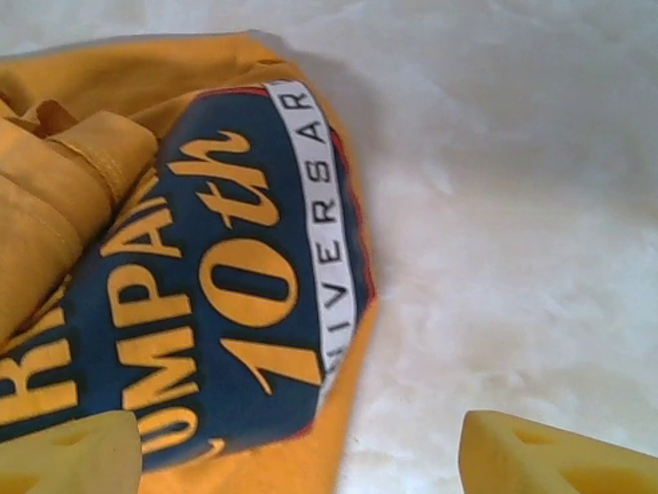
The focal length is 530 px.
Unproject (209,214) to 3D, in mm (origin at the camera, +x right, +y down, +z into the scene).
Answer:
(-36, -10, 158)

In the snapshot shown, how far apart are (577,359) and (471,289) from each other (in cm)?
4.7

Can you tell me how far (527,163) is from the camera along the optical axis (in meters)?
0.214

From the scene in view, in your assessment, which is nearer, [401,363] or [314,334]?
[314,334]

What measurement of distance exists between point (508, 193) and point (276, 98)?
0.327ft

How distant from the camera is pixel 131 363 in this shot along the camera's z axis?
0.439ft

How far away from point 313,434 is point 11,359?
0.391ft

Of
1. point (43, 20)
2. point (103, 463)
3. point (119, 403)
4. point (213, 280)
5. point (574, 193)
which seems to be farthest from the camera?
point (43, 20)

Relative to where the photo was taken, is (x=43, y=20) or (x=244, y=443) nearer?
(x=244, y=443)

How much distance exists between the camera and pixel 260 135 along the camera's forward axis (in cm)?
18.1

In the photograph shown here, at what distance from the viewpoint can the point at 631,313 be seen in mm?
206

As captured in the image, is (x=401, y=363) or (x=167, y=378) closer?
(x=167, y=378)

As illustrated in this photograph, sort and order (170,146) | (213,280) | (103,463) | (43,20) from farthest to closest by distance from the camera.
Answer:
(43,20)
(170,146)
(213,280)
(103,463)

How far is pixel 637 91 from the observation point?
209 millimetres

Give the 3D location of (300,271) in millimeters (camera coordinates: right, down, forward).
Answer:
(-10, 8, 176)

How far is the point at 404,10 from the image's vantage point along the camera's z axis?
22.3cm

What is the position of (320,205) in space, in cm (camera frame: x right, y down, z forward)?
(-0.3, -1.5, 18.7)

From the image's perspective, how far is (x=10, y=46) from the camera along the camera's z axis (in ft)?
0.822

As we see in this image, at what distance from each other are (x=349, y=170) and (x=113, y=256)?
0.096 m

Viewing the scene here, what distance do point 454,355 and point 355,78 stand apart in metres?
0.122

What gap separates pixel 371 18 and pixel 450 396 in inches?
6.35

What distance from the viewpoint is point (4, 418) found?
11.5 cm

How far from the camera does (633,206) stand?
0.682ft
